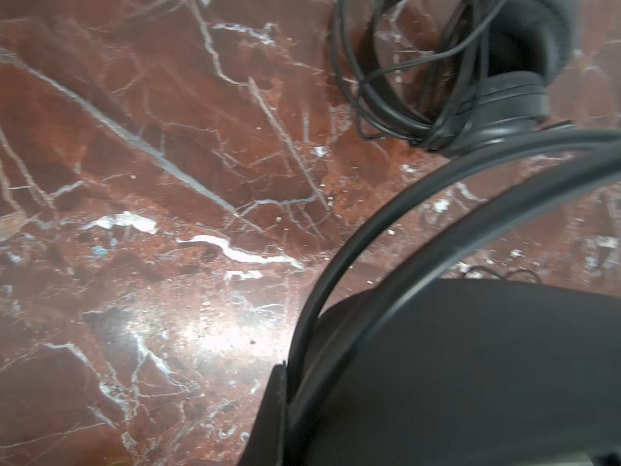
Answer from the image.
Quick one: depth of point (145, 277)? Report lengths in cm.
22.9 cm
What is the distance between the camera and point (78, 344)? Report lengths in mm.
216 mm
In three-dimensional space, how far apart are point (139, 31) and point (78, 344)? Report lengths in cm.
25.3 cm
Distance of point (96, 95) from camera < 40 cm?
yes
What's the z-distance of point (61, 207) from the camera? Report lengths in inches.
7.9 in
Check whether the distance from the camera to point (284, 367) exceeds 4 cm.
yes
